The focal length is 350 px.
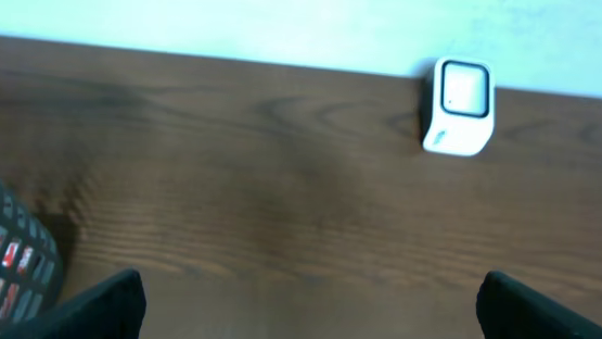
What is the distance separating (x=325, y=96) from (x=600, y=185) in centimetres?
43.7

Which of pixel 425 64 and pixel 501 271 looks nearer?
pixel 501 271

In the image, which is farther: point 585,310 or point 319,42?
point 319,42

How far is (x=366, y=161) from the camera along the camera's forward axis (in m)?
0.51

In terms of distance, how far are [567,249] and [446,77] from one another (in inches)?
11.12

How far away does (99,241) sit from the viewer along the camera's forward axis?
0.42 m

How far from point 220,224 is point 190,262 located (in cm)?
5.7

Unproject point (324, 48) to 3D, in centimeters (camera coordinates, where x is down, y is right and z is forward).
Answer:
(-19.2, 3.8, 55.5)

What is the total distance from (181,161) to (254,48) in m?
0.22

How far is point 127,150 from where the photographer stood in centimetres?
48.6

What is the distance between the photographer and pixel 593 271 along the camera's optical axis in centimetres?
44.7

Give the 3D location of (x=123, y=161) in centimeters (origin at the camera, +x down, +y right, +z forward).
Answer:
(-1.1, -24.0, 47.8)

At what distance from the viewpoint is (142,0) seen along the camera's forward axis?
1.641 ft

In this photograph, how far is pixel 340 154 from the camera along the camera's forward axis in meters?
0.51

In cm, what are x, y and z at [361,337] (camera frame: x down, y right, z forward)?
(18.7, 6.8, 39.2)

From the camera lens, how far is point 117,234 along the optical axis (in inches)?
16.86

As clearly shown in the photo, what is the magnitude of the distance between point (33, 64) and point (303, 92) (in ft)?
1.38

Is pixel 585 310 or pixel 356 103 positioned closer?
pixel 585 310

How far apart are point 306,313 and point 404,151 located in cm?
26.7

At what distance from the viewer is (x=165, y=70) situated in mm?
562

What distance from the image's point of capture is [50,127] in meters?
0.49
